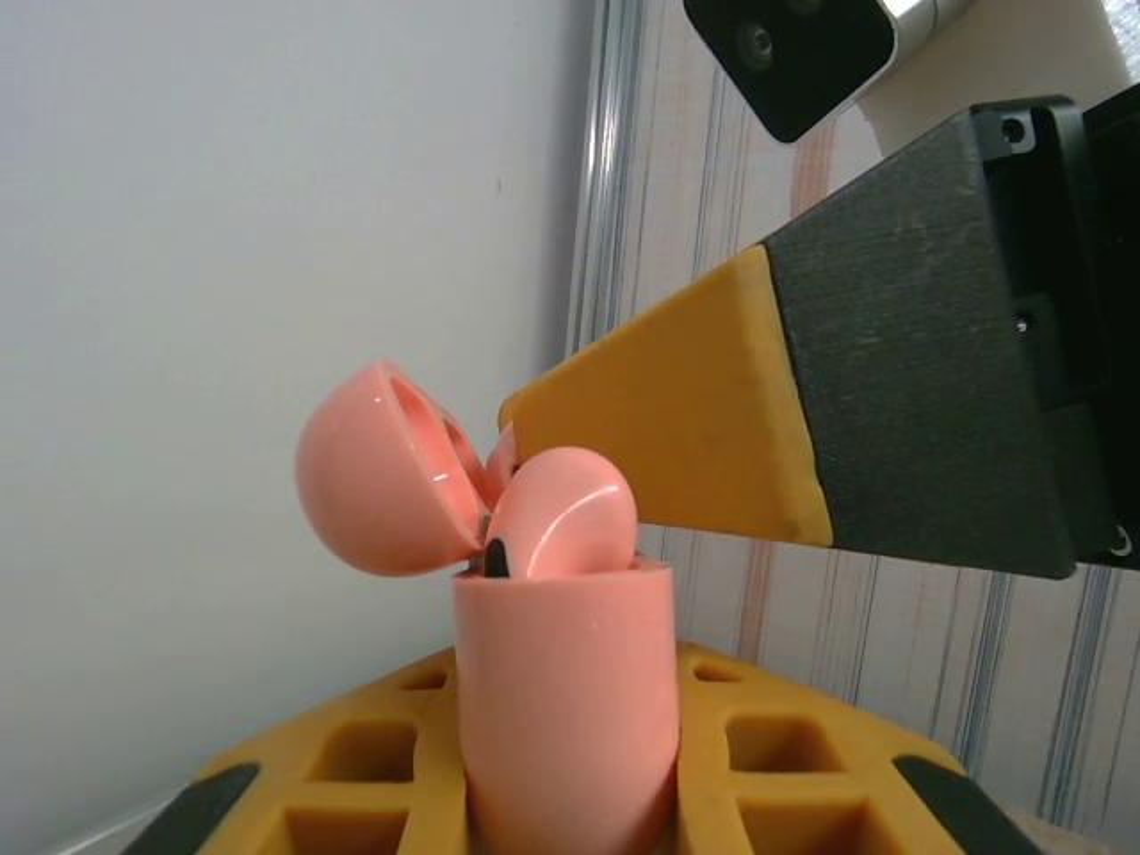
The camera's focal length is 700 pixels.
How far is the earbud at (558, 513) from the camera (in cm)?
7.3
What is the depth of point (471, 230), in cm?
78.7
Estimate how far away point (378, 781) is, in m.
0.064
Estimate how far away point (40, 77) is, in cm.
44.9
